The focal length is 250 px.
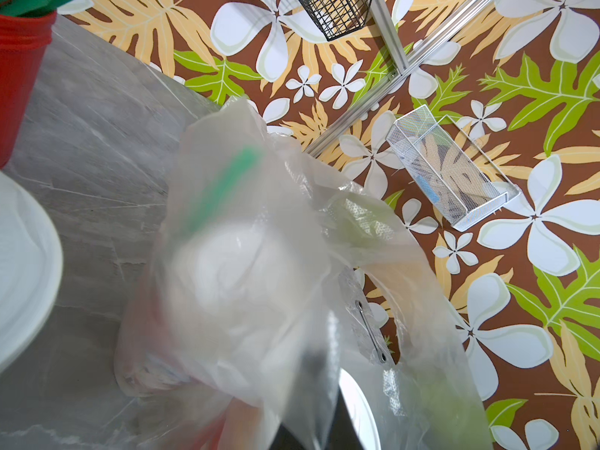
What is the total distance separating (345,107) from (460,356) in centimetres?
77.5

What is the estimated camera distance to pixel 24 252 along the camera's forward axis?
0.287 ft

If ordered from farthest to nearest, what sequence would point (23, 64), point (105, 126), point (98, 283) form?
point (105, 126), point (98, 283), point (23, 64)

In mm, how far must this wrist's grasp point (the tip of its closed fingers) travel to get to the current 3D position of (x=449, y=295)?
636

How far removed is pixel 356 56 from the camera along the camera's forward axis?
2.134 feet

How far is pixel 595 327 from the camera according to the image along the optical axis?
44.8 cm

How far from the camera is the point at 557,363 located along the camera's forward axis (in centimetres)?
47.6

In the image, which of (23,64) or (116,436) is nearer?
(23,64)

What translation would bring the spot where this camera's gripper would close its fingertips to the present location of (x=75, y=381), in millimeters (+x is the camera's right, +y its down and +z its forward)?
(-184, 68, 117)

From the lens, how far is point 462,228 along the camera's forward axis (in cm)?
56.6

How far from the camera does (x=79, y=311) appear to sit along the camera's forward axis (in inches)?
9.31

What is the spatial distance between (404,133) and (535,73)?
31.9 cm

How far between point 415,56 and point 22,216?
867mm

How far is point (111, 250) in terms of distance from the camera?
0.28 m

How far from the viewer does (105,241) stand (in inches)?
11.01

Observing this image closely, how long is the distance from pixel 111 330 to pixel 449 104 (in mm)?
806

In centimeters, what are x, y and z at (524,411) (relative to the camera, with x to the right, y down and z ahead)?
(46.3, 35.9, 49.9)

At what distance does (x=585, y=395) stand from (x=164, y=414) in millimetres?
705

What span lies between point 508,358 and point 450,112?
563 mm

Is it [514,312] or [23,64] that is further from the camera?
[514,312]

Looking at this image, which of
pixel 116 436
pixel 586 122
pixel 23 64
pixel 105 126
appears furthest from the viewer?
pixel 586 122

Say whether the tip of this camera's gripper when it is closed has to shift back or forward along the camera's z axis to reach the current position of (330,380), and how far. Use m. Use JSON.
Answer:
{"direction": "back", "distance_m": 0.019}

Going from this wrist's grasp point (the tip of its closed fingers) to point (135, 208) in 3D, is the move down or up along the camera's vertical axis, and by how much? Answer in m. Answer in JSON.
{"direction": "up", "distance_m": 0.069}

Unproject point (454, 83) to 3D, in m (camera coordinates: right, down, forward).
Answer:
(0.413, -0.355, 0.650)

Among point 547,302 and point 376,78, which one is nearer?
point 547,302

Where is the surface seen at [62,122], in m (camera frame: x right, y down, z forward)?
(-0.276, -0.112, 0.308)

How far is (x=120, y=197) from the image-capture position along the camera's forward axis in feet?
1.03
